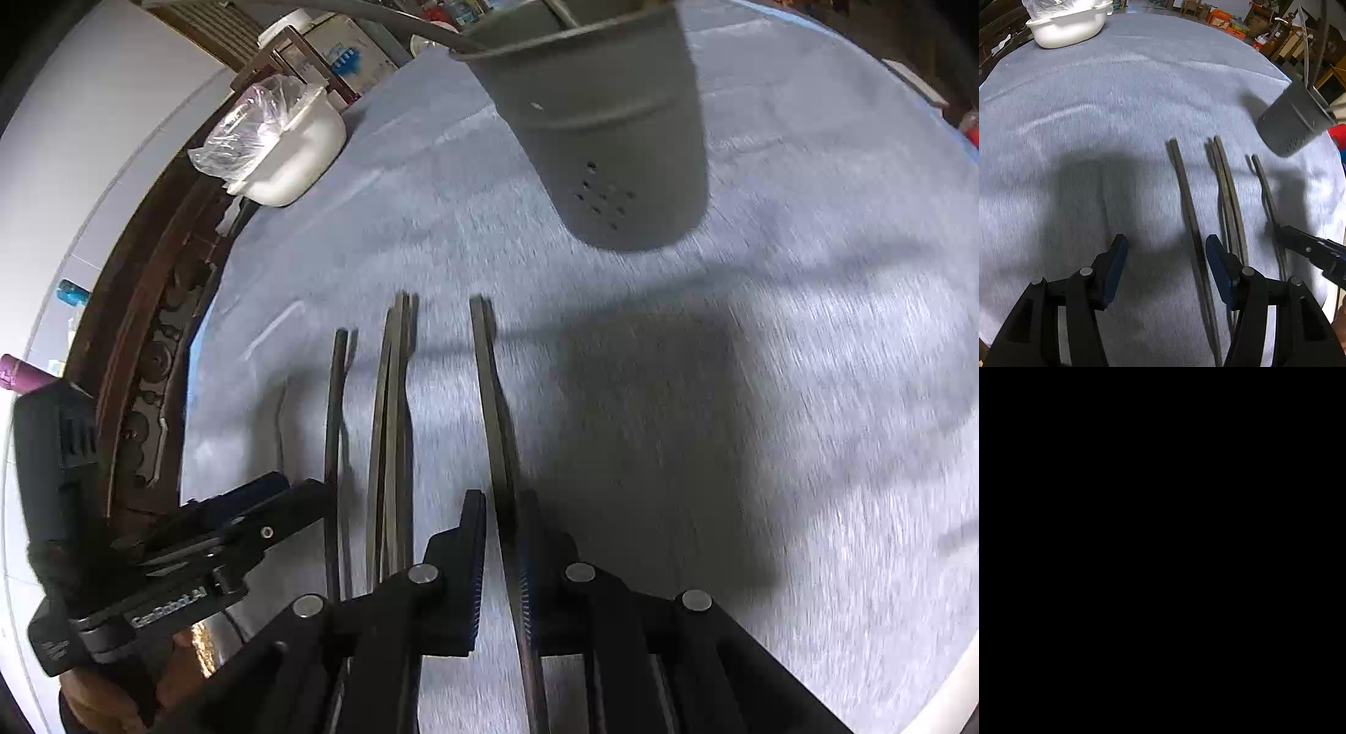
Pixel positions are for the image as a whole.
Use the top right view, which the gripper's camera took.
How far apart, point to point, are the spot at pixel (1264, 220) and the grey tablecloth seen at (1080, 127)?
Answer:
9 inches
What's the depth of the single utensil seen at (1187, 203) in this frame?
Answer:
It's roughly 6 inches from the lens.
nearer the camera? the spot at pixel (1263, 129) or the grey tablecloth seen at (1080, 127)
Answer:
Should be the grey tablecloth seen at (1080, 127).
